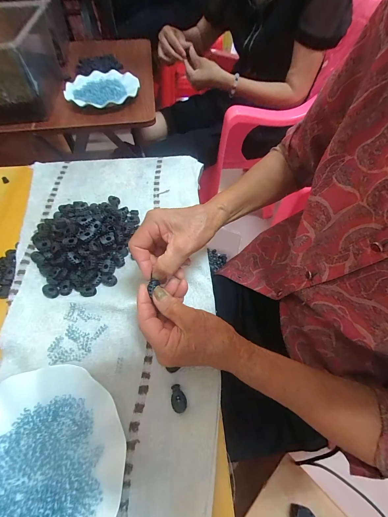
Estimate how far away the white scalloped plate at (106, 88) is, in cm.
60.6
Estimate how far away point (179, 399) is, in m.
0.265
